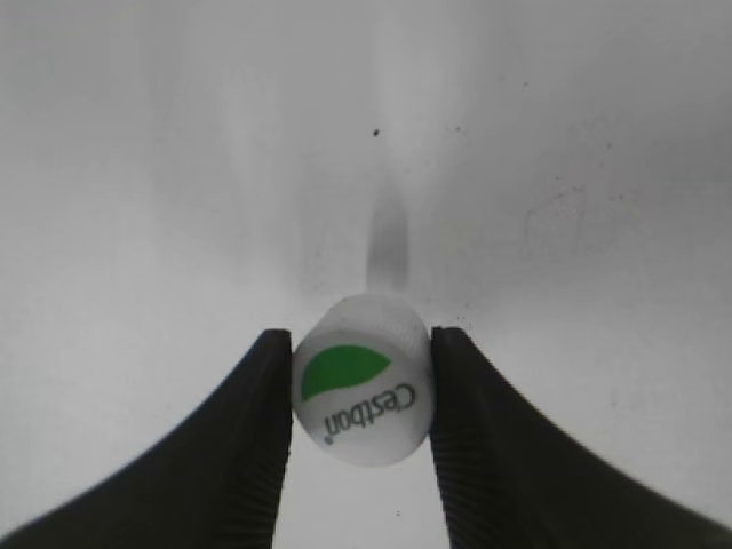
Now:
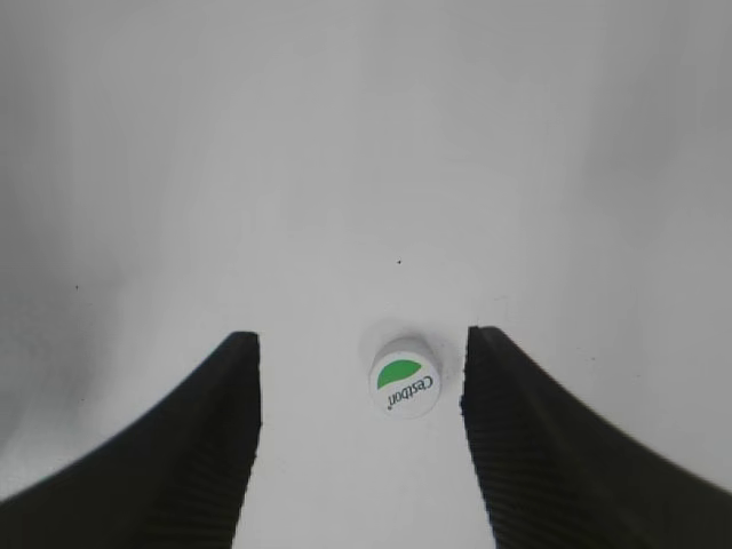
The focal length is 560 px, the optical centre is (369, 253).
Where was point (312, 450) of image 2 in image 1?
hidden
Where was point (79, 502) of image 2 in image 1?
on the gripper
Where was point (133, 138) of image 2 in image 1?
out of view
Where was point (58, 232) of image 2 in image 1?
out of view
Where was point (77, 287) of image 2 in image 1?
out of view
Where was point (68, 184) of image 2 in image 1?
out of view
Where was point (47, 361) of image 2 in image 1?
out of view
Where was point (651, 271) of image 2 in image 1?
out of view
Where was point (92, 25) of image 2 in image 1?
out of view
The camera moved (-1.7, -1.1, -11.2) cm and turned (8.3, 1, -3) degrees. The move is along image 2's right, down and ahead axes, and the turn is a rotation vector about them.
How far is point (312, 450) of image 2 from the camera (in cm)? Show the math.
Match in image 1: hidden, so can't triangulate
Depth by eye ≈ 26.7 cm
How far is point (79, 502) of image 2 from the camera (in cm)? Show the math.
Match in image 1: it moves with the camera, so can't triangulate
Depth by eye ≈ 6.4 cm
